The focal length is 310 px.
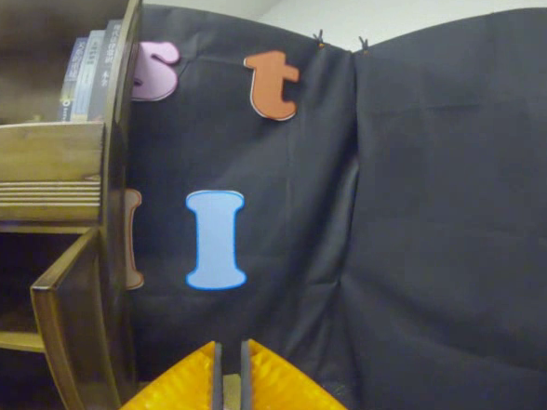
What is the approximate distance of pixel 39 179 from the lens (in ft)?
0.958

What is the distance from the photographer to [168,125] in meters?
0.751

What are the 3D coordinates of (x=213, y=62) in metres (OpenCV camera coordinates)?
(-0.165, -0.495, 0.803)

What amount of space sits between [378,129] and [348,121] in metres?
0.120

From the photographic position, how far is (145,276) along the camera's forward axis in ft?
2.379

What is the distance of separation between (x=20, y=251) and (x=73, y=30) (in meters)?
0.651

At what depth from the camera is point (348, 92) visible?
39.06 inches

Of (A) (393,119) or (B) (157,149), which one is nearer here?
(B) (157,149)

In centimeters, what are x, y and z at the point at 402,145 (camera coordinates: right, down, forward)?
(38.9, -20.2, 82.1)

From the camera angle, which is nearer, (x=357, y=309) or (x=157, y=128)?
(x=157, y=128)

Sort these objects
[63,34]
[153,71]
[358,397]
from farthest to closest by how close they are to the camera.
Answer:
[358,397] > [153,71] > [63,34]

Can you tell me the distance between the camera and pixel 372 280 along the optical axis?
0.858 metres

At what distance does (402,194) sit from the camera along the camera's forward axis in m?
0.807

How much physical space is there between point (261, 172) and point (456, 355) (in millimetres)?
788

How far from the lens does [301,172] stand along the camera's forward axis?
3.033 feet

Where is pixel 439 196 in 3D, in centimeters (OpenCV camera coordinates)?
(43.7, -3.0, 69.6)

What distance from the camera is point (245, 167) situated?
854 mm

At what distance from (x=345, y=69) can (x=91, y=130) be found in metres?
0.971

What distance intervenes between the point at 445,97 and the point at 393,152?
0.259 meters

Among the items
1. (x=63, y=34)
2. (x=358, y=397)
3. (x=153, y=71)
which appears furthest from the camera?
(x=358, y=397)

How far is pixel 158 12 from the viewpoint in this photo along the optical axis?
73.4 centimetres

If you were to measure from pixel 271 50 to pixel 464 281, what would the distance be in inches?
37.73

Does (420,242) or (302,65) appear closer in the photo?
(420,242)
